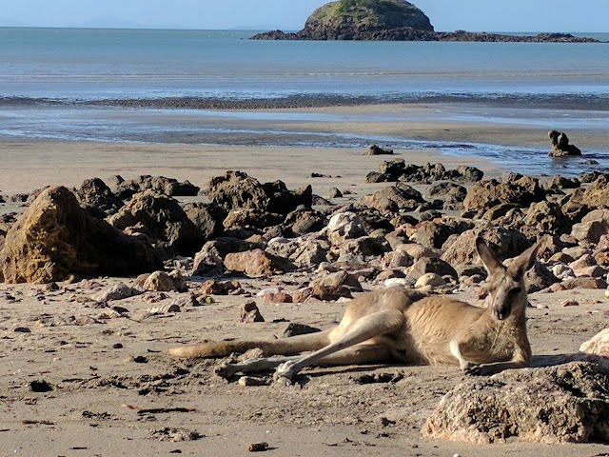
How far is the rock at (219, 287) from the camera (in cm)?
943.8
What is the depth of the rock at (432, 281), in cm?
973.4
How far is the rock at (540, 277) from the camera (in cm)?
969.5
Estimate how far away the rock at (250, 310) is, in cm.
810.9
